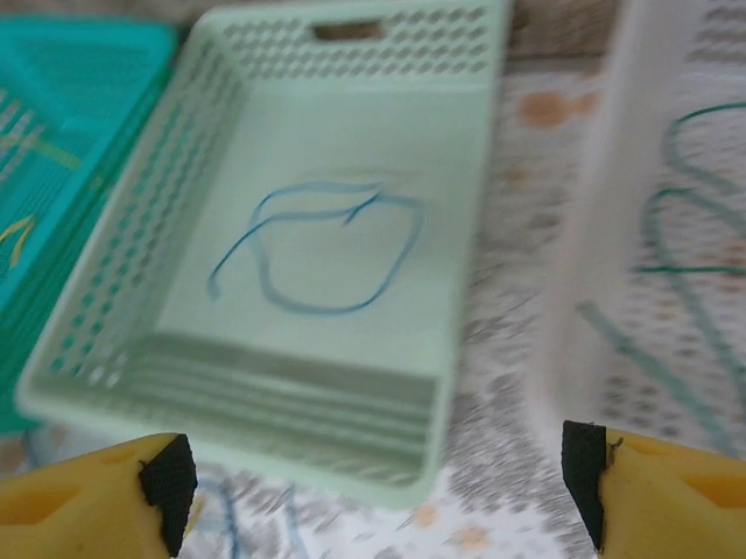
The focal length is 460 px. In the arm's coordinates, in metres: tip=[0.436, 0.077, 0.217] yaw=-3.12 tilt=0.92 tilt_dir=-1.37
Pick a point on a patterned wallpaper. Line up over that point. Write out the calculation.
Patterned wallpaper: at (550, 28)
Spot straight below the gripper: (441, 478)
Offset right in the picture ≈ 0.115 m
Offset up in the picture ≈ 0.350 m
Picture right, in the arm's axes = (cos(yaw), sin(yaw)) = (cos(-3.12), sin(-3.12)) = (-1.000, -0.022)
Picture up, in the arm's axes = (-sin(yaw), cos(yaw)) = (0.022, -1.000)
Move = offset right × picture right + offset up × picture up = 0.115 × (-1.000, -0.022) + 0.350 × (0.022, -1.000) = (-0.107, -0.353) m
Target = tip + move = (0.436, 0.077) + (-0.107, -0.353) = (0.329, -0.276) m
Length of the move = √((-0.107)² + (-0.353)²) = 0.369 m
Lined up before moving (within 0.02 m)? 0.369 ≥ 0.02, so no
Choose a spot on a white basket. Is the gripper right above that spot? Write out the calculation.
White basket: at (677, 61)
Spot straight below the gripper: (441, 478)
Offset right in the picture ≈ 0.185 m
Offset up in the picture ≈ 0.269 m
Picture right, in the arm's axes = (cos(yaw), sin(yaw)) = (cos(-3.12), sin(-3.12)) = (-1.000, -0.022)
Picture up, in the arm's axes = (-sin(yaw), cos(yaw)) = (0.022, -1.000)
Move = offset right × picture right + offset up × picture up = 0.185 × (-1.000, -0.022) + 0.269 × (0.022, -1.000) = (-0.179, -0.273) m
Target = tip + move = (0.436, 0.077) + (-0.179, -0.273) = (0.257, -0.196) m
Length of the move = √((-0.179)² + (-0.273)²) = 0.326 m
Lined up (within 0.02 m)? 0.326 ≥ 0.02, so no
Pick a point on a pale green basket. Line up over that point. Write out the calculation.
Pale green basket: at (286, 93)
Spot straight below the gripper: (441, 478)
Offset right in the picture ≈ -0.128 m
Offset up in the picture ≈ 0.343 m
Picture right, in the arm's axes = (cos(yaw), sin(yaw)) = (cos(-3.12), sin(-3.12)) = (-1.000, -0.022)
Picture up, in the arm's axes = (-sin(yaw), cos(yaw)) = (0.022, -1.000)
Move = offset right × picture right + offset up × picture up = -0.128 × (-1.000, -0.022) + 0.343 × (0.022, -1.000) = (0.136, -0.340) m
Target = tip + move = (0.436, 0.077) + (0.136, -0.340) = (0.572, -0.263) m
Length of the move = √(0.136² + (-0.340)²) = 0.366 m
Lined up before moving (within 0.02 m)? 0.366 ≥ 0.02, so no
